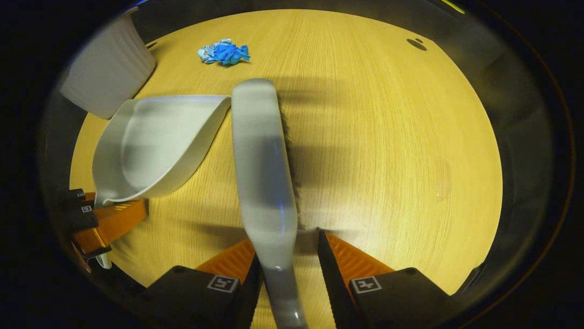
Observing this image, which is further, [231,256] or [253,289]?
[231,256]

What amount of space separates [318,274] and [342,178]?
0.341 feet

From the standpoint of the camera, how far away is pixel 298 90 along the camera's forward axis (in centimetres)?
17.4

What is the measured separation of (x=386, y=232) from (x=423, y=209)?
5.3cm

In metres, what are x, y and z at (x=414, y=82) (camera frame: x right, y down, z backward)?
(0.182, -0.139, -0.177)

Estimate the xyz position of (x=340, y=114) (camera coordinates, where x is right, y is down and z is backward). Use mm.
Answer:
(49, -58, -164)

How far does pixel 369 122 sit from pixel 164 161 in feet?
0.758

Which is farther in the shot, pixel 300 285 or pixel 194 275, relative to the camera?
pixel 300 285

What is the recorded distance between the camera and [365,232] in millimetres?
132

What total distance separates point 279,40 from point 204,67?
127 millimetres

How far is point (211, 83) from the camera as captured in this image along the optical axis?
18.3 centimetres

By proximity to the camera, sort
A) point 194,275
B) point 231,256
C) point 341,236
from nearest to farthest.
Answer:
point 194,275 → point 231,256 → point 341,236

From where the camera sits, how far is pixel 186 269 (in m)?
0.064

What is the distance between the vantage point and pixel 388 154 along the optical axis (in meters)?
0.150

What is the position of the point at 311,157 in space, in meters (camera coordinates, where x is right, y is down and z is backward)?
(0.018, -0.007, -0.152)

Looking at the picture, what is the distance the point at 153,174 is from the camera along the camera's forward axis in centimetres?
15.1

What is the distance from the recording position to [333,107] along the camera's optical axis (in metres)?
0.166

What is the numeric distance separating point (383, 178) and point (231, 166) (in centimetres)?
14.4

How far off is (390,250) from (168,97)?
34.1 centimetres

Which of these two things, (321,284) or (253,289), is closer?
(253,289)

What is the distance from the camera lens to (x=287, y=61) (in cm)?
18.9

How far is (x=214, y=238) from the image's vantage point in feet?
0.442

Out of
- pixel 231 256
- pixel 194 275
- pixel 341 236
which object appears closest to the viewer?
pixel 194 275
